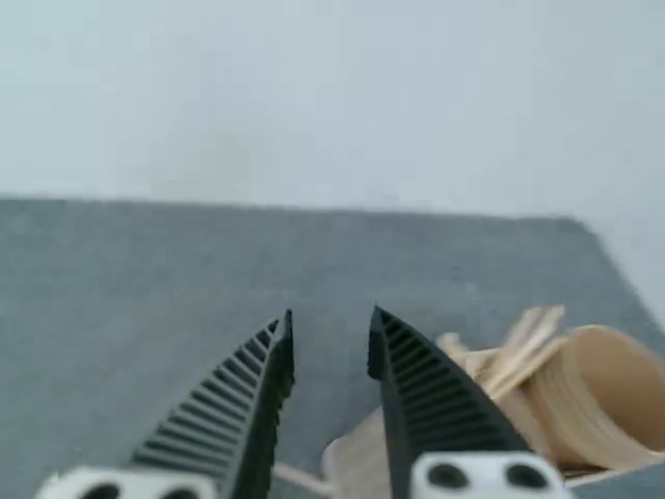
The range from the camera to the surface at column 467, row 424 is 0.088 meters.
Of the surface at column 224, row 52 and the surface at column 594, row 263, the more distant from the viewpoint is the surface at column 594, row 263.
Between the surface at column 617, row 294 and the surface at column 225, row 402, the object deeper in the scene is the surface at column 617, row 294.
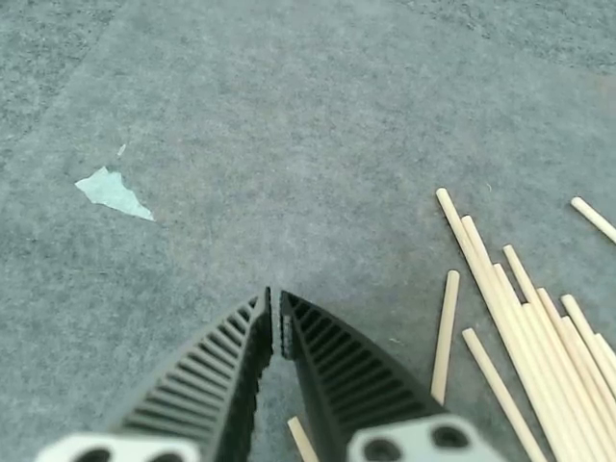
The range from the camera to the surface at column 411, row 264 is 0.185 meters.
Of the surface at column 522, row 52 and the surface at column 440, row 379, the more distant from the viewpoint is the surface at column 522, row 52.
Between the surface at column 43, row 409 and the surface at column 106, row 88, the object deeper in the scene is the surface at column 106, row 88.
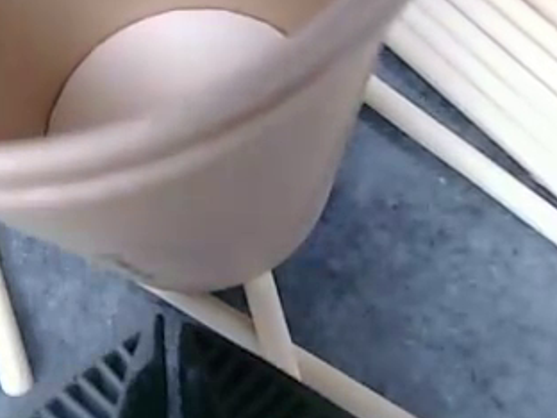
The range from the camera to the surface at column 463, row 377 is 0.142 meters.
